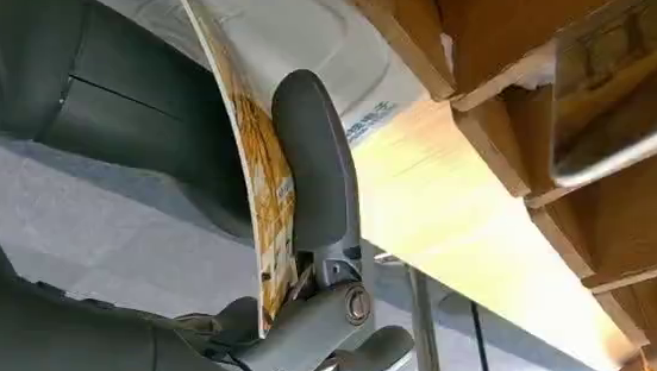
**What margin of depth does the point at (524, 123) have over the point at (527, 48)? Give it in metres. Digits only.**
0.025

**I'd like the distance from the camera to the point at (479, 48). Give it in metres. Digits only.**
0.097

**What's nearer the camera in this picture, the point at (298, 50) or the point at (424, 26)?**
point at (424, 26)

